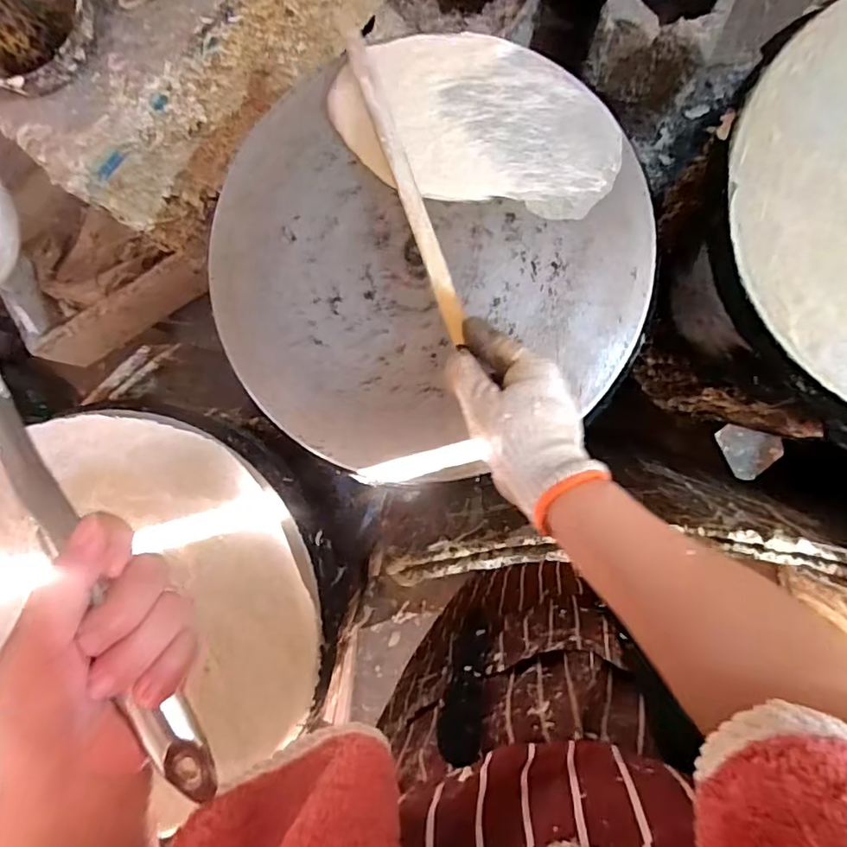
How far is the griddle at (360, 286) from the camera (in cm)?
48.1
